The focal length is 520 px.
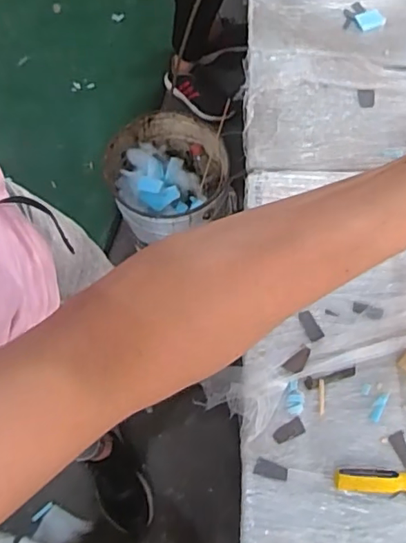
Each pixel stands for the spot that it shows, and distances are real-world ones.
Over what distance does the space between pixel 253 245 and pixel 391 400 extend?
550 millimetres

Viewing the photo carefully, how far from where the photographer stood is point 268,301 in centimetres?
26.4

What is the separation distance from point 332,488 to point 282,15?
840mm

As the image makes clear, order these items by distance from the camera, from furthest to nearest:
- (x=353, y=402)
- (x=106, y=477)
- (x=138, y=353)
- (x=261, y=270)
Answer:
(x=106, y=477)
(x=353, y=402)
(x=138, y=353)
(x=261, y=270)

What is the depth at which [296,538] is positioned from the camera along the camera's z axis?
656mm

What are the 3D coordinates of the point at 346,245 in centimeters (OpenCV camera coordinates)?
(6.7, -1.1, 23.7)

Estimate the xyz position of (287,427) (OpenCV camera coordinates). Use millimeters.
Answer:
(122, 221, 719)

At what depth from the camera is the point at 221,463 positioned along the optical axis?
129.0cm

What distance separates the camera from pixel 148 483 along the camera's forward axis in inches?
49.51

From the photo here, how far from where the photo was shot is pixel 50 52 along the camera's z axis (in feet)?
6.132

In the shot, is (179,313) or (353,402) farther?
(353,402)

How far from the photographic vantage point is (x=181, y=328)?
0.275m

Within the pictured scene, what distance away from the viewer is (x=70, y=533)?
1239 millimetres

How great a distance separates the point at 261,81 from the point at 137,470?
0.923 m

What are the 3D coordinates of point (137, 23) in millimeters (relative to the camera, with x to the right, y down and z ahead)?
(-207, -833, 1868)

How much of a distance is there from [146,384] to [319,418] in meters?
0.486

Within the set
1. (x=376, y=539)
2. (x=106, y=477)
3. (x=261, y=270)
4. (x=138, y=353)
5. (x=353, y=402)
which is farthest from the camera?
(x=106, y=477)

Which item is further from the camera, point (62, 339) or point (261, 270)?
point (62, 339)

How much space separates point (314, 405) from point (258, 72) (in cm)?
60.3

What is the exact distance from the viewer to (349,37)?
39.21 inches

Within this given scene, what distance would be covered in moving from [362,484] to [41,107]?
1.560 m

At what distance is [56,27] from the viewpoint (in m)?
1.906
